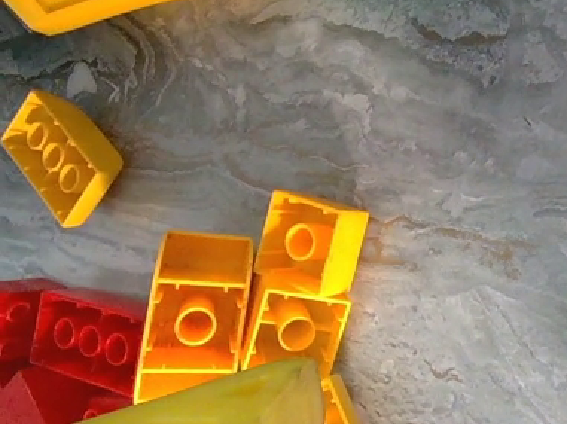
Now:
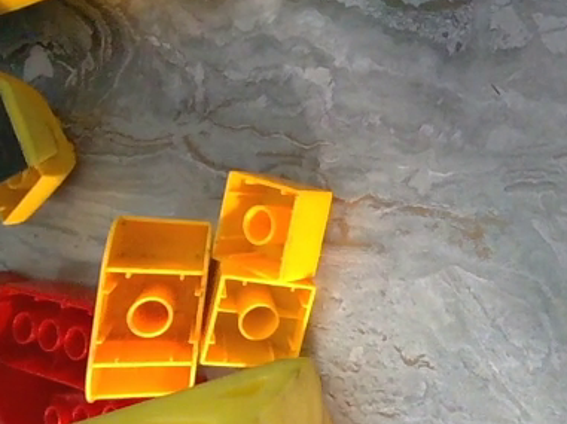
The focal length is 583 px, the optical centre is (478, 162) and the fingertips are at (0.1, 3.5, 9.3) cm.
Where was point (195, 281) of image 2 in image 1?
[238, 294]
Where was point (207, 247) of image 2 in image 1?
[249, 262]
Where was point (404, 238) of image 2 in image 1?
[436, 258]
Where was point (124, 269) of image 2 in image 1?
[173, 280]
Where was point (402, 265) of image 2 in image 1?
[434, 283]
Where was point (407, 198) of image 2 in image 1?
[439, 220]
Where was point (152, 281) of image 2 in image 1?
[198, 293]
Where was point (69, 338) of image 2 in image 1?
[109, 344]
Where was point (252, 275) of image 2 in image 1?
[293, 290]
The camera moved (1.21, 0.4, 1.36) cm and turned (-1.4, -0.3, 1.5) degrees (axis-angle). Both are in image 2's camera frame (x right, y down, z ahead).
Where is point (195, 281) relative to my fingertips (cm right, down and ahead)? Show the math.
Same point in image 1: (238, 294)
Lens distortion: small
With the camera's turn undone = (238, 294) rotated by (1.4, 0.3, -1.5) degrees = (246, 285)
Disparity in x = 246 - 195 = 51 px
Pixels from centre = 246 - 478 = -232 px
Depth = (focal length * move right - pixels from centre * move ahead) / disparity = (583 * 1.21 - (-232) * 1.36) / 51 = (705.43 - (-315.52)) / 51 = 1020.95 / 51 = 20.0 cm
Right of the camera = (x - centre x) * depth / focal length = (195 - 478) * 20.0 / 583 = -9.7 cm
Down from the camera = (y - centre y) * depth / focal length = (281 - 162) * 20.0 / 583 = 4.1 cm
Offset = (right, down, depth) - fingertips = (-9.7, 4.1, 20.0) - (0.1, 3.5, 9.3) = (-9.8, 0.6, 10.7) cm
If I closed now, would that point be between the fingertips? no
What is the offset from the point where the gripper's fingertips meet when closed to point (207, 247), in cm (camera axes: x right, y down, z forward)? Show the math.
Same point in image 1: (249, 262)
Lens distortion: small
With the camera's turn undone = (249, 262) rotated by (1.4, 0.3, -1.5) degrees = (256, 253)
Disparity in x = 256 - 207 = 49 px
Pixels from centre = 256 - 478 = -222 px
Depth = (focal length * move right - pixels from centre * move ahead) / disparity = (583 * 1.21 - (-222) * 1.36) / 49 = (705.43 - (-301.92)) / 49 = 1007.35 / 49 = 20.6 cm
Right of the camera = (x - centre x) * depth / focal length = (207 - 478) * 20.6 / 583 = -9.6 cm
Down from the camera = (y - centre y) * depth / focal length = (247 - 162) * 20.6 / 583 = 3.0 cm
Offset = (right, down, depth) - fingertips = (-9.6, 3.0, 20.6) - (0.1, 3.5, 9.3) = (-9.7, -0.5, 11.3) cm
If I closed now, would that point be between the fingertips? no
